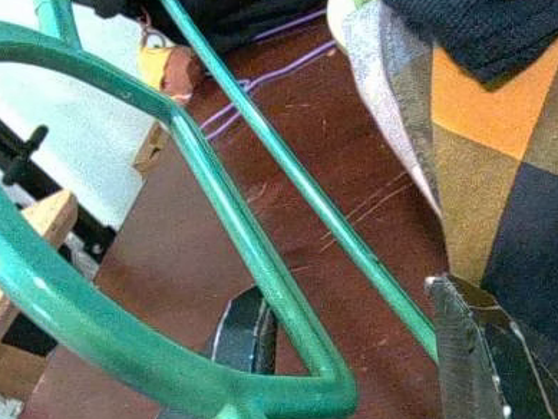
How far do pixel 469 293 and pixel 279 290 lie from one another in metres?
0.03

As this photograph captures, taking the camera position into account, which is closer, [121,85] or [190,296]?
[121,85]

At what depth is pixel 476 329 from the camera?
0.08 meters

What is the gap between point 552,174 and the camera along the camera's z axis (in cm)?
12.9

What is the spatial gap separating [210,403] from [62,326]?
0.061 feet

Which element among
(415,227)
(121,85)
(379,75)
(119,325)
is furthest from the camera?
(415,227)

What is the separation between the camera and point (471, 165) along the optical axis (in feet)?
0.48

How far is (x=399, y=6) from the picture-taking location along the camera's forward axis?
0.489 feet

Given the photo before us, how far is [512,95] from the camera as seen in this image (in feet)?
0.44

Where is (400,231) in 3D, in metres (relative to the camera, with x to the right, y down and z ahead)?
(0.058, 0.011, 0.275)

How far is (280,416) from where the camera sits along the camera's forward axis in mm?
73

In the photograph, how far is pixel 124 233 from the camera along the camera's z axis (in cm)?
45.7

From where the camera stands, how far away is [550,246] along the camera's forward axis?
0.13m

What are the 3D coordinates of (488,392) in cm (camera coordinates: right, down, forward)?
(2.8, 2.4, 7.5)

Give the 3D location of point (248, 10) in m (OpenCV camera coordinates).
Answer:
(-0.029, -0.196, 0.588)

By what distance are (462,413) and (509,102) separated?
0.08m

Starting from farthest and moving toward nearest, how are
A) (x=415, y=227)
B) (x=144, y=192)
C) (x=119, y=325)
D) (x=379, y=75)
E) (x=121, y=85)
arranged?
1. (x=144, y=192)
2. (x=415, y=227)
3. (x=379, y=75)
4. (x=121, y=85)
5. (x=119, y=325)

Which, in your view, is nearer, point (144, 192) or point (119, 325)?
point (119, 325)

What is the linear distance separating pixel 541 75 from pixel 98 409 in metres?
0.28

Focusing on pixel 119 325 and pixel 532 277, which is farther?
pixel 532 277

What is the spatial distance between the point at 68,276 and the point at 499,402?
53 mm

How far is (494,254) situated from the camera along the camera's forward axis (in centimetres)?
14.5

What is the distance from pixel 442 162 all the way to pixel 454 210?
0.01 meters
